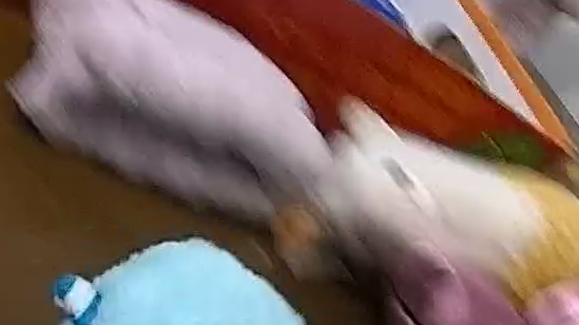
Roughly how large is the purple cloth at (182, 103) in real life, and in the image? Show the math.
Physical span ≈ 10.7 cm
Endpoints: (35, 30), (320, 173)
Span in pixels = √((320 - 35)² + (173 - 30)²) = 319 px
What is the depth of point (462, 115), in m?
0.35
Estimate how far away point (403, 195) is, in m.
0.26
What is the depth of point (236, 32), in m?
0.30
